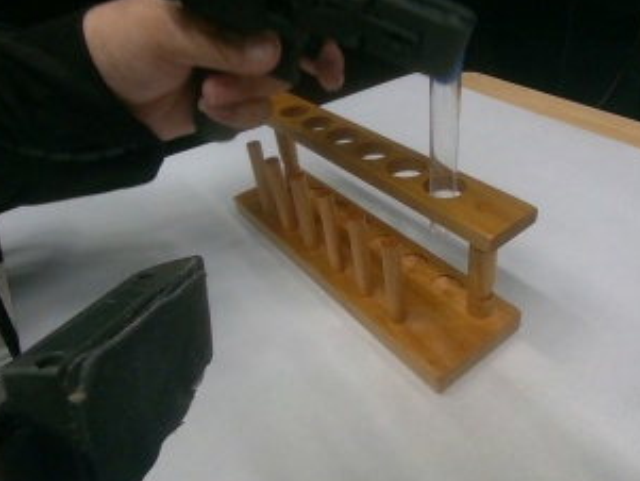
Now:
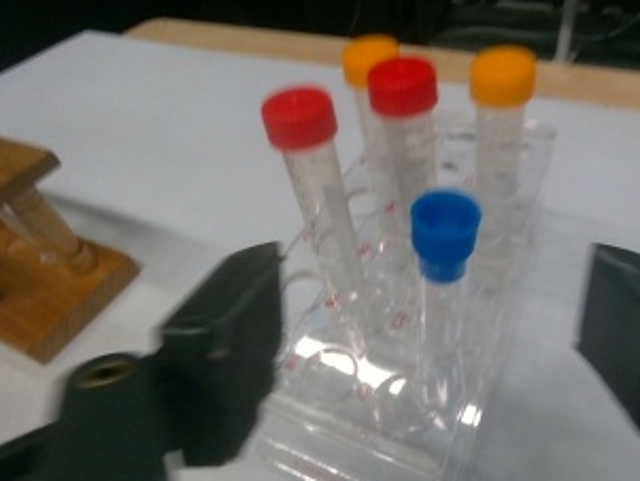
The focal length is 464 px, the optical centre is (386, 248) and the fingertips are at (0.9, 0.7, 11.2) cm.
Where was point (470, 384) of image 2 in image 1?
out of view
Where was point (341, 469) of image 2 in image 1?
out of view
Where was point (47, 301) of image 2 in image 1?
[451, 333]
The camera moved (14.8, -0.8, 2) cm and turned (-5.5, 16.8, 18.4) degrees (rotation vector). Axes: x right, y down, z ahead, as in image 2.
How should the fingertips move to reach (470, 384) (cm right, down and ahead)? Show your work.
In image 1: out of view, so can't triangulate
Depth ≈ 13.7 cm
Right of the camera = (x - centre x) * depth / focal length = (470 - 386) * 13.7 / 464 = 2.5 cm
Down from the camera = (y - centre y) * depth / focal length = (384 - 248) * 13.7 / 464 = 4.0 cm
Offset = (right, down, depth) - fingertips = (2.5, 4.0, 13.7) - (0.9, 0.7, 11.2) = (1.6, 3.3, 2.5) cm
Between the fingers? no
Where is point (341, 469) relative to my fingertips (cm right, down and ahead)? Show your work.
In image 1: out of view, so can't triangulate
Depth ≈ 15.7 cm
Right of the camera = (x - centre x) * depth / focal length = (341 - 386) * 15.7 / 464 = -1.5 cm
Down from the camera = (y - centre y) * depth / focal length = (469 - 248) * 15.7 / 464 = 7.5 cm
Offset = (right, down, depth) - fingertips = (-1.5, 7.5, 15.7) - (0.9, 0.7, 11.2) = (-2.4, 6.8, 4.5) cm
Between the fingers? no
